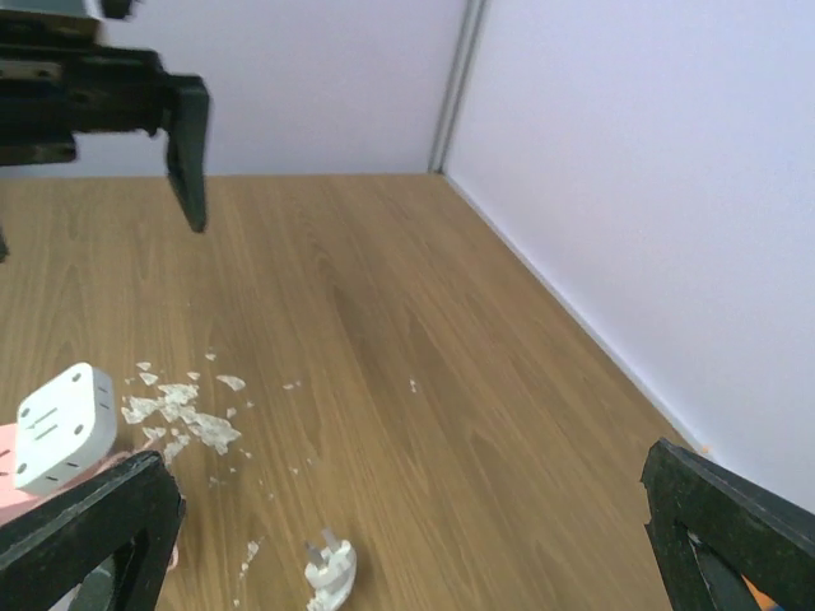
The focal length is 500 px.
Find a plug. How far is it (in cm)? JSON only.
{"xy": [333, 567], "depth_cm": 32.0}
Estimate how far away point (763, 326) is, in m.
0.467
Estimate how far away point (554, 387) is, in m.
0.548
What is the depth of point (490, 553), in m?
0.390
